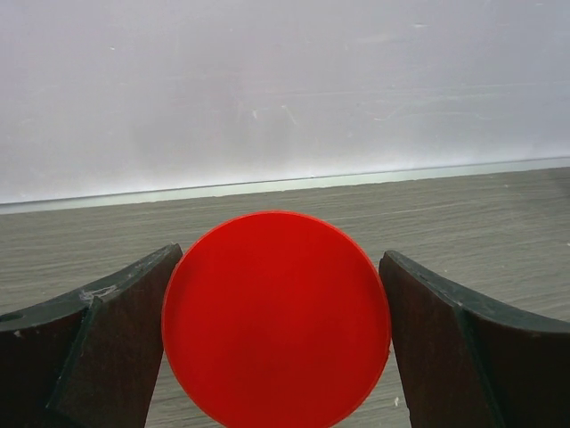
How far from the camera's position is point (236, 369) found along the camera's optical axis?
0.12 meters

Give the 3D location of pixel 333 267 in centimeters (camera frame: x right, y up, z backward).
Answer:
(1.7, -1.8, -12.2)

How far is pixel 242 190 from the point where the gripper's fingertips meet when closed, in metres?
0.23

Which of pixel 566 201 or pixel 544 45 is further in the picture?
pixel 566 201

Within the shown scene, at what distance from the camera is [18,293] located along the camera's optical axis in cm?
28.9

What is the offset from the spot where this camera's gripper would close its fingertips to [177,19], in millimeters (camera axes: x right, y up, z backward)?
(-74, 156, -95)

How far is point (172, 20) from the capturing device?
0.24m

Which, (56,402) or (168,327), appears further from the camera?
(168,327)

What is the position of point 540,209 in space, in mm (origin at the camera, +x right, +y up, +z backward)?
(273, 6, -368)

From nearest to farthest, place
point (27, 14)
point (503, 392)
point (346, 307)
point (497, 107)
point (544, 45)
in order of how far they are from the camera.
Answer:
point (503, 392) < point (346, 307) < point (27, 14) < point (544, 45) < point (497, 107)

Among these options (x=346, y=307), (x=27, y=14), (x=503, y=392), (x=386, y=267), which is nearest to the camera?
(x=503, y=392)

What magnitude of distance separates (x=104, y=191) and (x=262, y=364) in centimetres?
31.2

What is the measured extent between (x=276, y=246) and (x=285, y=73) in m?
0.21

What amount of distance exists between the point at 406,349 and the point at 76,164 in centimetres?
33.9

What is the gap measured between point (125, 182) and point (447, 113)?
0.34 meters

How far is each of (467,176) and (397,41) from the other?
0.19 m

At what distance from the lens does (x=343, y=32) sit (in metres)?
0.27

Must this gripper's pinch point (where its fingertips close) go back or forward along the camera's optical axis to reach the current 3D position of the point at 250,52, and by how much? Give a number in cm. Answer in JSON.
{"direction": "forward", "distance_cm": 12.2}

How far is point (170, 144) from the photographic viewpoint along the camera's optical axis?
0.33m

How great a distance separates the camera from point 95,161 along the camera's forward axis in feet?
1.10

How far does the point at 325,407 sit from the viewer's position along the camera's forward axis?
0.383ft

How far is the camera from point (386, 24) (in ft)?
0.88

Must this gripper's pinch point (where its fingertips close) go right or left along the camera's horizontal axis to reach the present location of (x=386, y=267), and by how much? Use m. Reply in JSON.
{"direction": "right", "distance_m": 0.044}

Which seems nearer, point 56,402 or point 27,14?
point 56,402

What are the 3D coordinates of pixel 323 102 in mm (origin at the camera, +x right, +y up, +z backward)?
(36, 103, -320)

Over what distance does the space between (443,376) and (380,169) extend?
0.32 meters

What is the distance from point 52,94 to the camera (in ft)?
0.90
